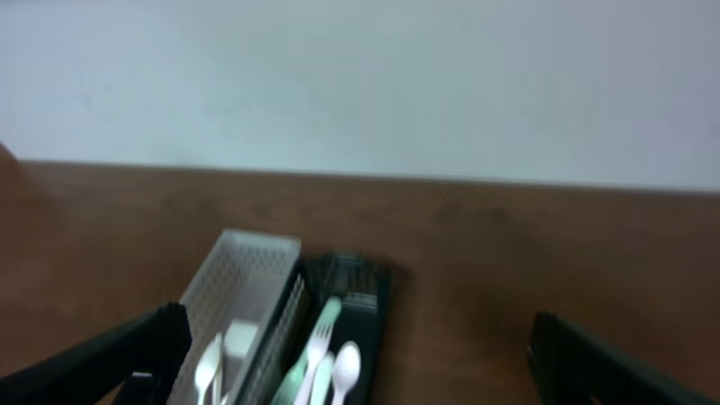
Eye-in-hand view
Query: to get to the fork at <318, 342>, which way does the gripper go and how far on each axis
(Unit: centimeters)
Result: 5.0cm left, 28.5cm down, 27.4cm forward
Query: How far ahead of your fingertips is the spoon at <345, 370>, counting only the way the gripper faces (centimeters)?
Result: 24.1cm
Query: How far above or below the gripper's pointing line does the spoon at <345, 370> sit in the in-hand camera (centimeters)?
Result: 29.6cm down
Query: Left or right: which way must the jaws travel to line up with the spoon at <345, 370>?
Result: left
